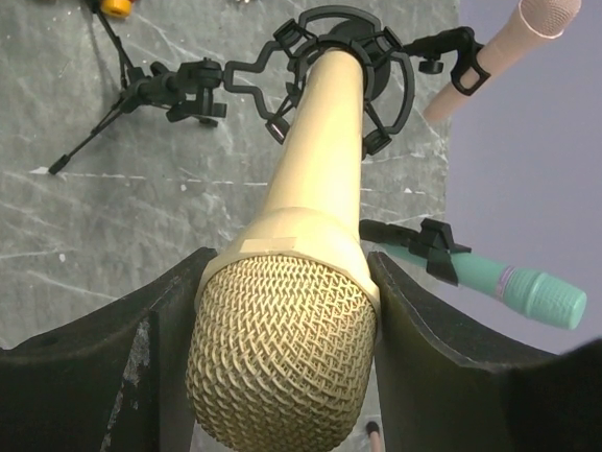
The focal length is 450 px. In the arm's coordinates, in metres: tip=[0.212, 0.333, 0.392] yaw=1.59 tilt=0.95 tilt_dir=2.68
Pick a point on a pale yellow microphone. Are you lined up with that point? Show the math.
Pale yellow microphone: pixel (317, 191)
Where the gripper would land, going straight down: (106, 198)
Error right in the picture ≈ 0.000 m
Error up in the picture ≈ 0.022 m
Picture right, in the arm's axes = (cos(yaw), sin(yaw)) = (cos(1.59), sin(1.59)) = (-0.019, 1.000)
Picture up, in the arm's axes = (-sin(yaw), cos(yaw)) = (-1.000, -0.019)
Move = error right × picture right + error up × picture up = 0.000 × (-0.019, 1.000) + 0.022 × (-1.000, -0.019) = (-0.022, 0.000) m
Goal = tip + move = (0.212, 0.333) + (-0.022, 0.000) = (0.190, 0.333) m
Distance to move = √((-0.022)² + 0.000²) = 0.022 m
Lined up (within 0.02 m)? 0.022 ≥ 0.02, so no
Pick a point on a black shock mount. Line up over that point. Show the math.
Black shock mount: pixel (367, 52)
Where the gripper would land, going straight down: (106, 198)
Error right in the picture ≈ 0.106 m
Error up in the picture ≈ 0.100 m
Picture right, in the arm's axes = (cos(yaw), sin(yaw)) = (cos(1.59), sin(1.59)) = (-0.019, 1.000)
Picture up, in the arm's axes = (-sin(yaw), cos(yaw)) = (-1.000, -0.019)
Move = error right × picture right + error up × picture up = 0.106 × (-0.019, 1.000) + 0.100 × (-1.000, -0.019) = (-0.102, 0.104) m
Goal = tip + move = (0.212, 0.333) + (-0.102, 0.104) = (0.110, 0.437) m
Distance to move = √((-0.102)² + 0.104²) = 0.146 m
Lined up already (within 0.02 m)? 0.146 ≥ 0.02, so no
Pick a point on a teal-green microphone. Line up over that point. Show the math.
Teal-green microphone: pixel (510, 288)
Where the gripper would land, going straight down: (106, 198)
Error right in the picture ≈ 0.304 m
Error up in the picture ≈ -0.081 m
Picture right, in the arm's axes = (cos(yaw), sin(yaw)) = (cos(1.59), sin(1.59)) = (-0.019, 1.000)
Picture up, in the arm's axes = (-sin(yaw), cos(yaw)) = (-1.000, -0.019)
Move = error right × picture right + error up × picture up = 0.304 × (-0.019, 1.000) + (-0.081) × (-1.000, -0.019) = (0.075, 0.306) m
Goal = tip + move = (0.212, 0.333) + (0.075, 0.306) = (0.287, 0.639) m
Distance to move = √(0.075² + 0.306²) = 0.315 m
Lined up already (within 0.02 m)? 0.315 ≥ 0.02, so no
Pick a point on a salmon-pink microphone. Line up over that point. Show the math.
Salmon-pink microphone: pixel (506, 46)
Where the gripper would land, going straight down: (106, 198)
Error right in the picture ≈ 0.337 m
Error up in the picture ≈ 0.152 m
Picture right, in the arm's axes = (cos(yaw), sin(yaw)) = (cos(1.59), sin(1.59)) = (-0.019, 1.000)
Picture up, in the arm's axes = (-sin(yaw), cos(yaw)) = (-1.000, -0.019)
Move = error right × picture right + error up × picture up = 0.337 × (-0.019, 1.000) + 0.152 × (-1.000, -0.019) = (-0.158, 0.334) m
Goal = tip + move = (0.212, 0.333) + (-0.158, 0.334) = (0.054, 0.667) m
Distance to move = √((-0.158)² + 0.334²) = 0.369 m
Lined up already (within 0.02 m)? 0.369 ≥ 0.02, so no
